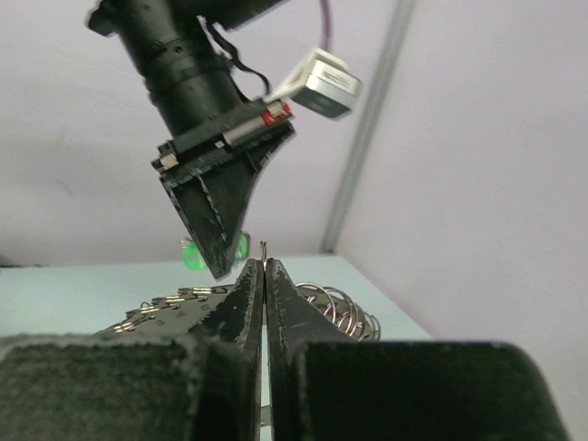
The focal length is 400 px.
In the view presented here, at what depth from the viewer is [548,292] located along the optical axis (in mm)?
601

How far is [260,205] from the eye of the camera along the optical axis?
0.894 m

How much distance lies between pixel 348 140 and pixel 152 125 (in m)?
0.442

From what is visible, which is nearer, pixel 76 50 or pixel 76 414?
pixel 76 414

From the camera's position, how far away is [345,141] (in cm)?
91.8

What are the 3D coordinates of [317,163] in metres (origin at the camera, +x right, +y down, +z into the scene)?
(0.051, -0.129, 0.912)

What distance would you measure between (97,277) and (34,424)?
70.7 centimetres

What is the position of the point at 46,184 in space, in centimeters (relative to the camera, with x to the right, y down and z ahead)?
(-43.0, -6.3, 65.3)

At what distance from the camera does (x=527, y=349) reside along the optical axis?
62.3 centimetres

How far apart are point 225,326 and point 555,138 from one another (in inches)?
25.95

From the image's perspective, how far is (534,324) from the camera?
0.617 m

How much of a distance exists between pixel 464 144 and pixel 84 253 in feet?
2.404

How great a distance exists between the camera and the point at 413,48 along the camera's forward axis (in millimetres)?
812

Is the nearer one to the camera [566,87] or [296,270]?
[566,87]

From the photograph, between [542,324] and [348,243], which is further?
[348,243]

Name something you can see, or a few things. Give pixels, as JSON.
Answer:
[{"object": "keyring", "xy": [192, 261]}]

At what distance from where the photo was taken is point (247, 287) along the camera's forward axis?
110mm

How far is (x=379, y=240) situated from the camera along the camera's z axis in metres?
0.889
